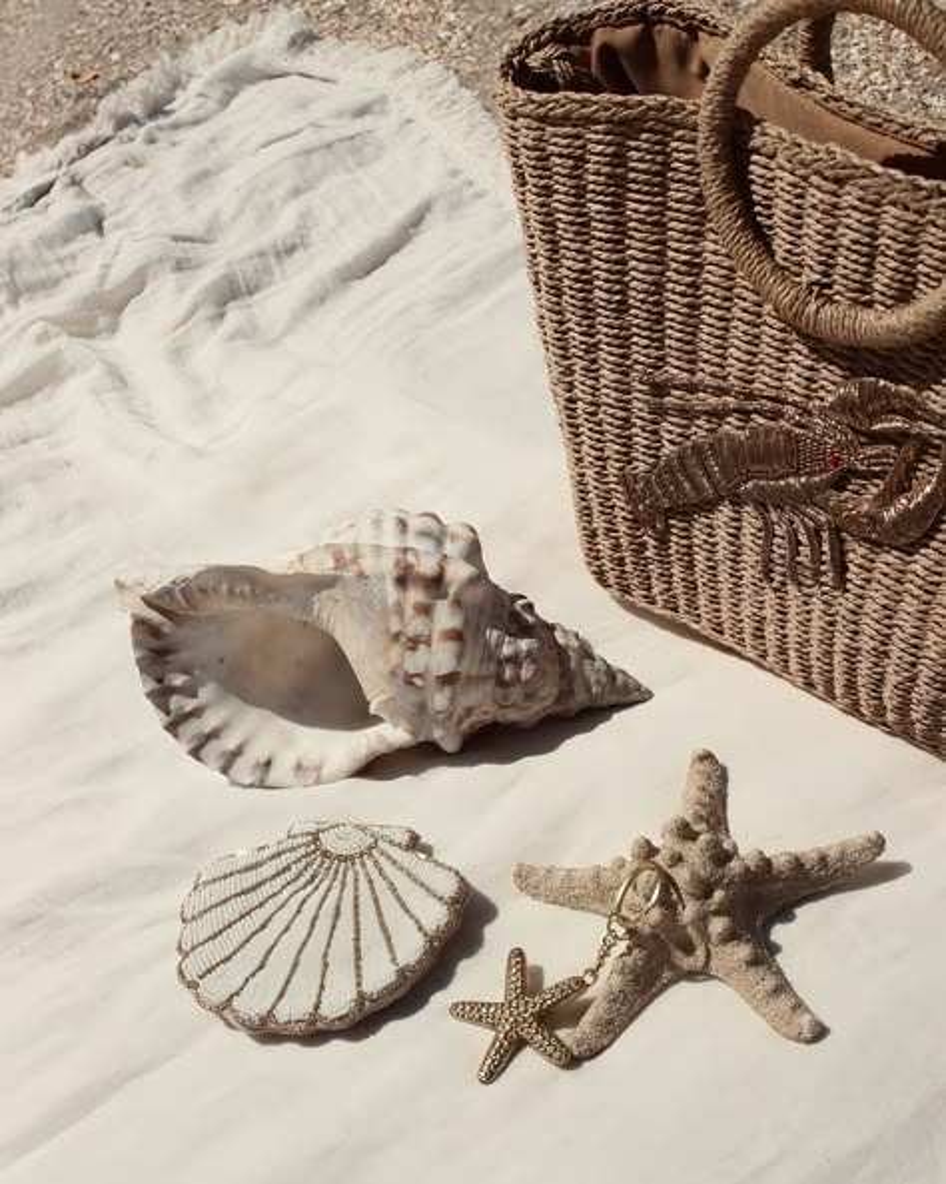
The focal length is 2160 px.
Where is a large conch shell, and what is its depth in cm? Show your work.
Position in the image: (356, 655)
Opposite edges: (140, 663), (639, 683)
Apparent size = √((639 - 140)² + (683 - 663)²) = 499 px
Real size ≈ 23.3 cm
Depth = focal length × real size / apparent size = 2160 × 23.3 / 499 = 100.9 cm
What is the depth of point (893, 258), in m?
0.866
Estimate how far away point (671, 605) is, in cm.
109.8
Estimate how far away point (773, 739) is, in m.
1.028
